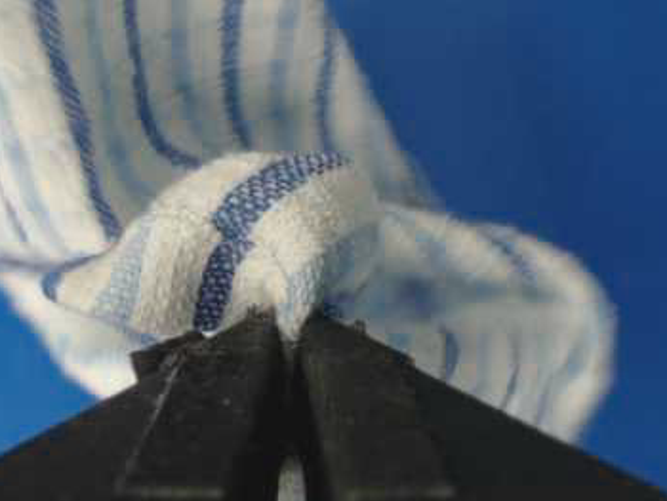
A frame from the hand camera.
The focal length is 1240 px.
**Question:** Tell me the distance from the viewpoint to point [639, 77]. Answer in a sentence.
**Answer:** The z-distance from the camera to point [639, 77] is 38.7 centimetres.

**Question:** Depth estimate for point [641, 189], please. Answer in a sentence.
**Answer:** Seen from the camera, point [641, 189] lies at a depth of 37.7 centimetres.

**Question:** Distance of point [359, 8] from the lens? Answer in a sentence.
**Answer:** Point [359, 8] lies at roughly 38.9 centimetres from the camera.

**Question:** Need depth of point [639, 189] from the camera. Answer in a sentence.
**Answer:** Point [639, 189] is at a depth of 37.7 centimetres.

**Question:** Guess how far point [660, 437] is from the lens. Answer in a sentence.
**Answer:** As far as I can tell, point [660, 437] is 35.4 centimetres from the camera.

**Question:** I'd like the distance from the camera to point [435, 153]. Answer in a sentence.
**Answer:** From the lens, point [435, 153] is about 37.6 centimetres away.

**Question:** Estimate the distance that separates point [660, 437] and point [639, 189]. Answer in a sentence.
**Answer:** The distance separating point [660, 437] and point [639, 189] is roughly 7.5 centimetres.

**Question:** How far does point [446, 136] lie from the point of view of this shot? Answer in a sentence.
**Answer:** The camera sees point [446, 136] at a depth of 37.8 centimetres.

